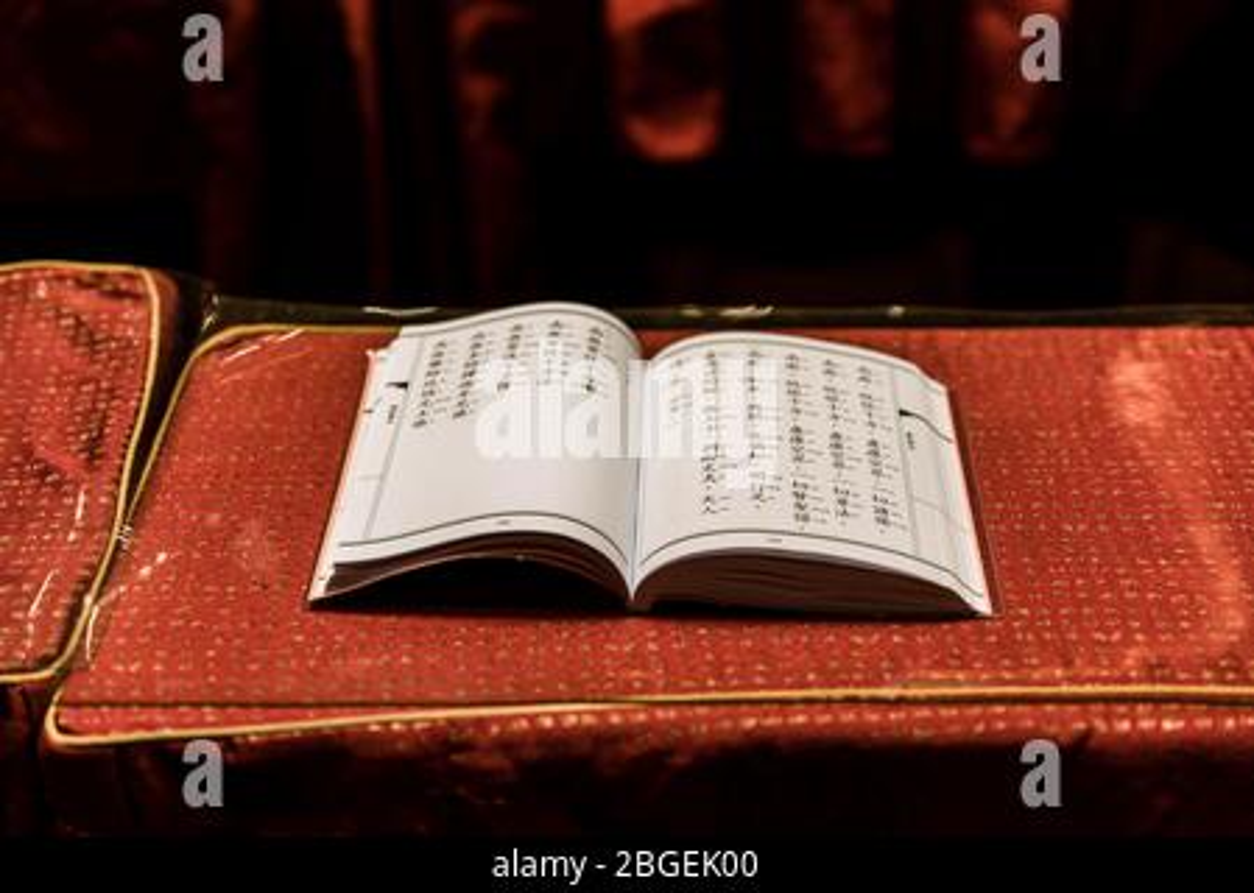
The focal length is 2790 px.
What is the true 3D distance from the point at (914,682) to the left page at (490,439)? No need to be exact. 1 ft
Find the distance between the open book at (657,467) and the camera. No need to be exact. 5 ft
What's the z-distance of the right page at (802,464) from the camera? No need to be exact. 5 ft
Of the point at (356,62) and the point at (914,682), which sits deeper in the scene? The point at (356,62)
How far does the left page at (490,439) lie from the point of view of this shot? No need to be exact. 5 ft
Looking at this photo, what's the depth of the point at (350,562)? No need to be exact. 5 ft
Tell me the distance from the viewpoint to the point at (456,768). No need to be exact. 5 ft
